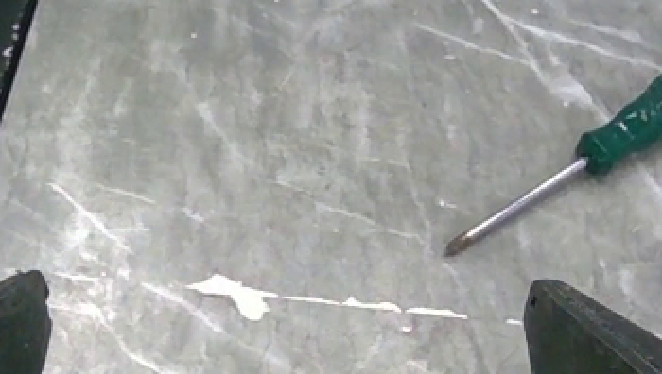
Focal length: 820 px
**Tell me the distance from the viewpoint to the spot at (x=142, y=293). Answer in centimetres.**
34.4 cm.

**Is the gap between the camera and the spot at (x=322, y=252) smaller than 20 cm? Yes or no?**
No

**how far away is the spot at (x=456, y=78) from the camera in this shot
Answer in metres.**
The spot at (x=456, y=78) sits about 0.387 m away.

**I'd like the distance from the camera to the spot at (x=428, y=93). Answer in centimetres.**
The camera is 38.3 cm from the spot at (x=428, y=93).

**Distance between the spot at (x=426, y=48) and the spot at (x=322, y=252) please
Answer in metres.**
Close to 0.114 m.

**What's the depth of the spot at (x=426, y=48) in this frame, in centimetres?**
It's roughly 39.4 cm from the lens.

